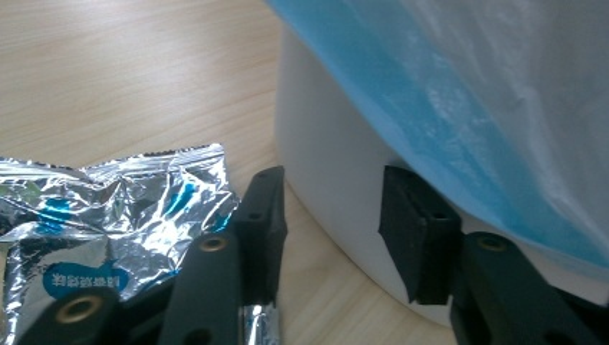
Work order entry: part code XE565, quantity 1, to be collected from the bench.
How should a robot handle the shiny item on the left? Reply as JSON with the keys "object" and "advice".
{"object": "silver foil packet", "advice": "Grip it gently by an edge and avoid squeezing or tearing the foil."}
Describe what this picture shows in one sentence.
A black two-fingered gripper is over a light wood-grain surface, with a shiny silver packet on the left and a rounded white object partly covered by blue-edged translucent plastic on the right.
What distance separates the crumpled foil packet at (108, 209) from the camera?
6.0 inches.
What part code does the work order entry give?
XE565
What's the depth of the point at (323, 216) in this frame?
6.7 inches.
